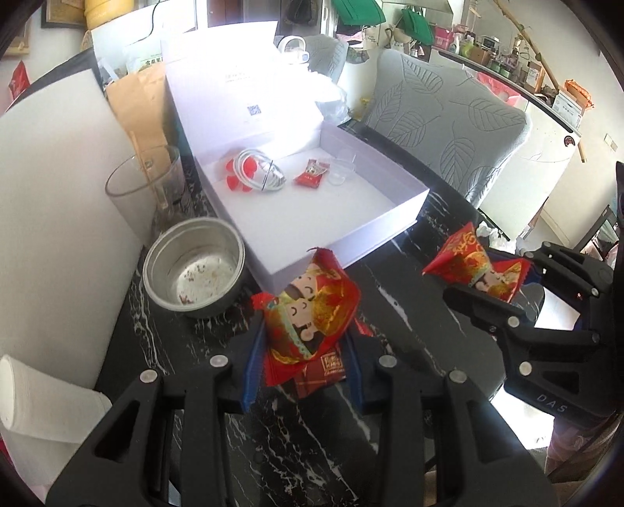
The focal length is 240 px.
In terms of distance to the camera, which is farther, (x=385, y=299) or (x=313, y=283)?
(x=385, y=299)

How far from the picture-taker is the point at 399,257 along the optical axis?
26.7 cm

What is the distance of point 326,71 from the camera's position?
0.558m

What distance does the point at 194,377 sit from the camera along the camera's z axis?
6.5 cm

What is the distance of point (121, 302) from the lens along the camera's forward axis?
0.211m

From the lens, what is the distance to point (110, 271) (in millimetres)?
198

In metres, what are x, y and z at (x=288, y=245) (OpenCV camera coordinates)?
(-0.017, -0.006, 0.270)

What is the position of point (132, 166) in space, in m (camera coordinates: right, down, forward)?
(-0.192, -0.095, 0.205)

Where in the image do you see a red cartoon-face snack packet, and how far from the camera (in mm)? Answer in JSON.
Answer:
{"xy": [308, 312], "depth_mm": 98}

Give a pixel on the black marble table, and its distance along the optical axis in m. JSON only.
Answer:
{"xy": [410, 312], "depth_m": 0.226}

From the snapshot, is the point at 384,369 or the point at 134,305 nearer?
the point at 384,369

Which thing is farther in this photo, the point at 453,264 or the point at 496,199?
the point at 496,199

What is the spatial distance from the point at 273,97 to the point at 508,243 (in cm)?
43.2

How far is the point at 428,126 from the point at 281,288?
54.1 centimetres

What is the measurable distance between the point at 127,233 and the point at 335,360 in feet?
0.884

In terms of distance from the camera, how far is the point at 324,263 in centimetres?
10.7

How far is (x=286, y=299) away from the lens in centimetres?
10.2

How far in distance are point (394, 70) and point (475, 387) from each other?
27.46 inches

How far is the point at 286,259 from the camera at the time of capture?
259 millimetres
